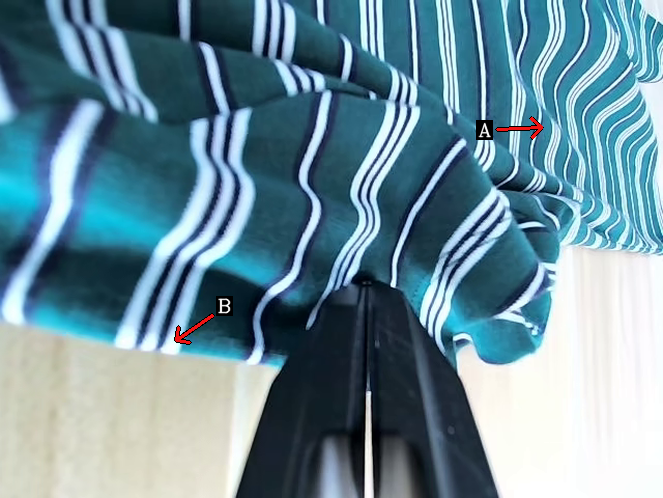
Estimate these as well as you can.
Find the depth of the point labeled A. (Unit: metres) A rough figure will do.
about 0.15 metres

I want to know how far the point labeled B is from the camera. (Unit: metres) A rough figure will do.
about 0.08 metres

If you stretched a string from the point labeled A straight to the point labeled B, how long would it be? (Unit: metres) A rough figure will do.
about 0.18 metres

